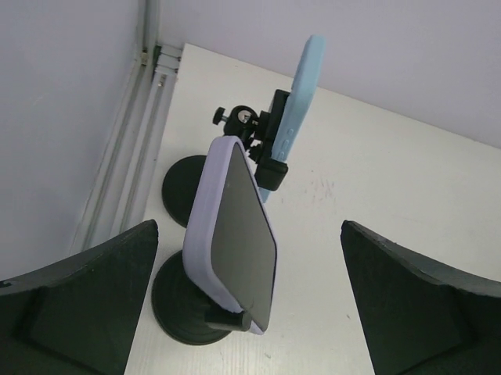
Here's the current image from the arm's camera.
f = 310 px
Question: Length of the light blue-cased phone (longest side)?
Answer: 94 mm

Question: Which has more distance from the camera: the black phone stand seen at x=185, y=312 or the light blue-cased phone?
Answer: the black phone stand

